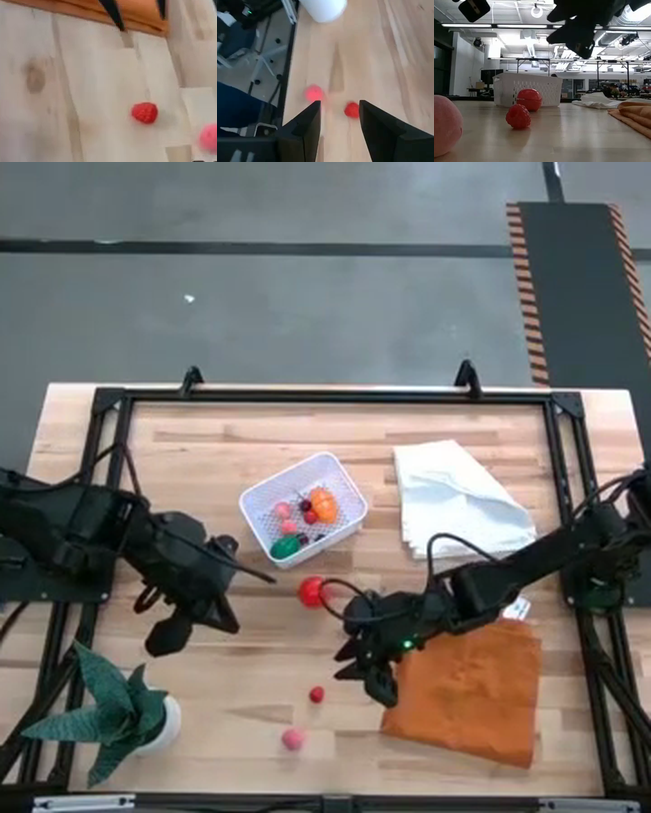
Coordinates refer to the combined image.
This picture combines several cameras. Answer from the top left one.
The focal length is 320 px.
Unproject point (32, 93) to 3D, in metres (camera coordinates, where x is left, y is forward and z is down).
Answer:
(0.071, 0.335, 0.013)

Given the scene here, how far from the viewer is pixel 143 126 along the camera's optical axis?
33.9cm

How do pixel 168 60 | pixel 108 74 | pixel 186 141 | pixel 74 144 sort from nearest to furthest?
1. pixel 74 144
2. pixel 186 141
3. pixel 108 74
4. pixel 168 60

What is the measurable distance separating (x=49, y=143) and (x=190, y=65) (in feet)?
0.630

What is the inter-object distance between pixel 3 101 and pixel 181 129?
0.178 m

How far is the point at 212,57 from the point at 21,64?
0.745 feet

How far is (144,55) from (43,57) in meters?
0.111

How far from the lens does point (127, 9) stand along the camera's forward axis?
1.310 feet

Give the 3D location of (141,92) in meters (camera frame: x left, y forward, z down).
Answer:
(-0.037, 0.361, 0.013)

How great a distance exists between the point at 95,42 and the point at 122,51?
0.031 metres

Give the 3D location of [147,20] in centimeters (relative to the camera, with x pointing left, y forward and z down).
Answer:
(-4.8, 40.2, -7.4)

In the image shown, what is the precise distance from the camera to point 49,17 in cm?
38.6

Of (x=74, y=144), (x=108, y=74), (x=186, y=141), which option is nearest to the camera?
(x=74, y=144)

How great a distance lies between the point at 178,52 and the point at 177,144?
12.4 centimetres

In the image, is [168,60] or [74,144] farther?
[168,60]

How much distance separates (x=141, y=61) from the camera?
38.1 centimetres

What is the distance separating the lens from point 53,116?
1.071ft

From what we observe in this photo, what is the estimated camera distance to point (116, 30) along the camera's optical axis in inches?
15.63

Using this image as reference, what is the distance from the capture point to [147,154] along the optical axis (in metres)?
0.323

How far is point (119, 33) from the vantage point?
0.396 meters

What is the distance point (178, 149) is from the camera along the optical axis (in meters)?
0.333

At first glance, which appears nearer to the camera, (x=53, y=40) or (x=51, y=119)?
(x=51, y=119)

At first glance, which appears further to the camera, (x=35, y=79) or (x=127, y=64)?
(x=127, y=64)
